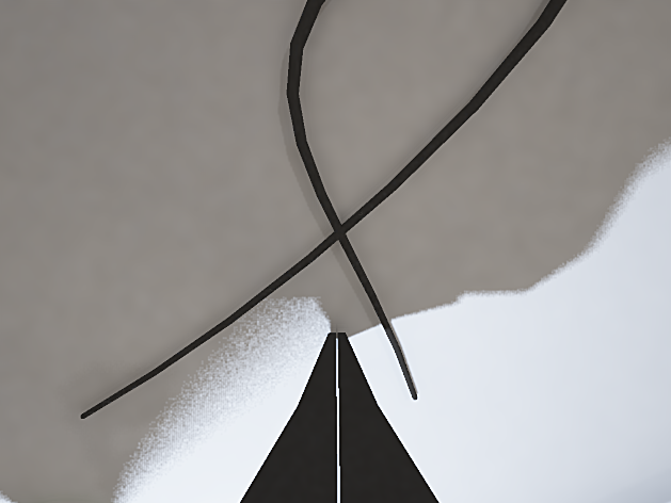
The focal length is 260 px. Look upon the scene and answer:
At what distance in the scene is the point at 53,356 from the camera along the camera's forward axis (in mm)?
144

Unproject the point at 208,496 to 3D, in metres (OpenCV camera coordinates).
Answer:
(-0.137, 0.264, 0.281)

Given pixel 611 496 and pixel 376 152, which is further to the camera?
pixel 611 496

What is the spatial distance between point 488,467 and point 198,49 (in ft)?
1.222

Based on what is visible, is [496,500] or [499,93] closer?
[499,93]

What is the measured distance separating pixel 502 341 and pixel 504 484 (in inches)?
10.22

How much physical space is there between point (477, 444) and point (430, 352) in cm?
14.7

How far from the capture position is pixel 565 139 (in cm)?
8.8

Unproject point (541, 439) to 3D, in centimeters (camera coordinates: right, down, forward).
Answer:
(17.4, 15.9, 22.2)

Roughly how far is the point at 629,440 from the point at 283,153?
36.5 cm

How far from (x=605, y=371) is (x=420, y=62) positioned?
8.54 inches

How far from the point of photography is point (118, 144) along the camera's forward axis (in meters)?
0.085

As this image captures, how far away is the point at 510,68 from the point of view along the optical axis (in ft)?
0.242

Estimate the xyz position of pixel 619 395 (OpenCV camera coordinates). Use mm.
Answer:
(199, 101, 184)

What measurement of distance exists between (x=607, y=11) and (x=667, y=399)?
0.265 m

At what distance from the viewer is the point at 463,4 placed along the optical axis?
0.225 ft

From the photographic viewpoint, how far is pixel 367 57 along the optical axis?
2.92 inches

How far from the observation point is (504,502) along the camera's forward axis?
12.67 inches

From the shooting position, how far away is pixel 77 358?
0.477ft

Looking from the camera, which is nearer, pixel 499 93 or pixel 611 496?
pixel 499 93

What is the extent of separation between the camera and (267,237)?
106 mm
